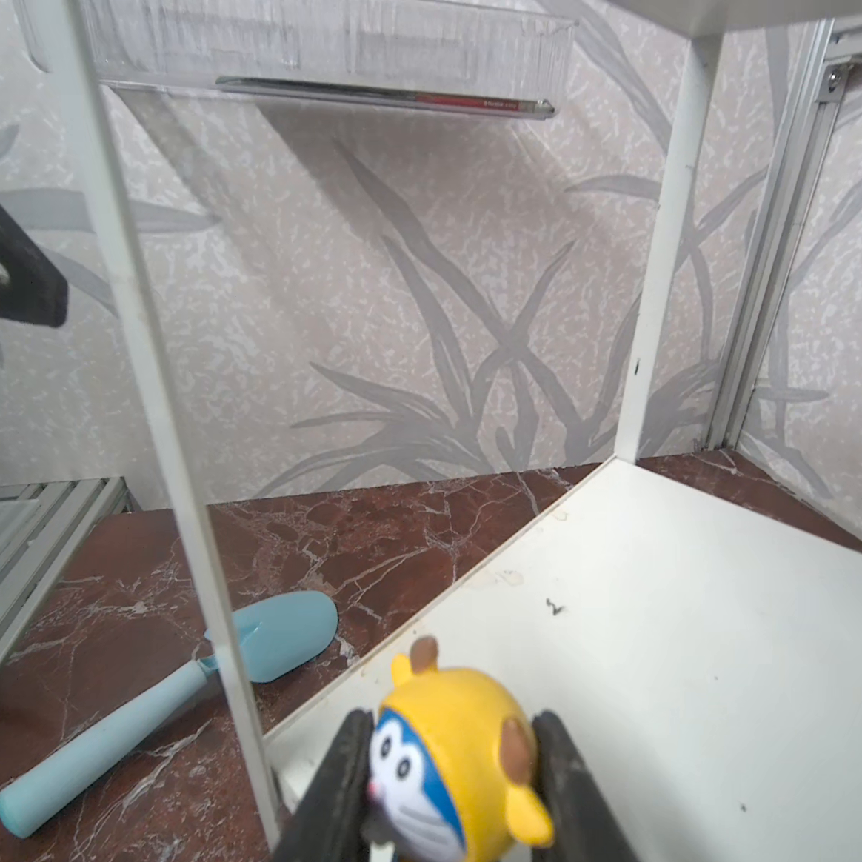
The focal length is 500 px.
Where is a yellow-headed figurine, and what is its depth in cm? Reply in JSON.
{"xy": [456, 800], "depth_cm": 7.3}
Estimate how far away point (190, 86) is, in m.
0.34
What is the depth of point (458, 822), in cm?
7.2
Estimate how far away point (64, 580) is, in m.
0.41
